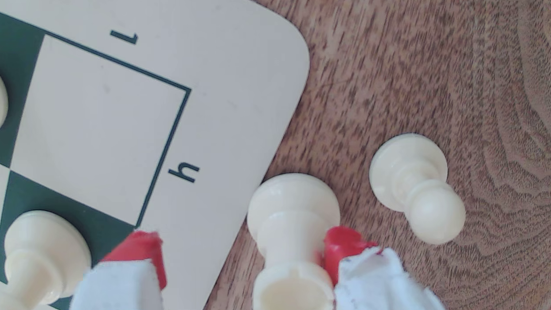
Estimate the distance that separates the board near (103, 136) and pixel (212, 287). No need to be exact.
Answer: 5 cm.
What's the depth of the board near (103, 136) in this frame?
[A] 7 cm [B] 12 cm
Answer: B
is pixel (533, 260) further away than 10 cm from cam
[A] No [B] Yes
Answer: B
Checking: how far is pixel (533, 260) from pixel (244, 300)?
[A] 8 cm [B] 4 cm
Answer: A
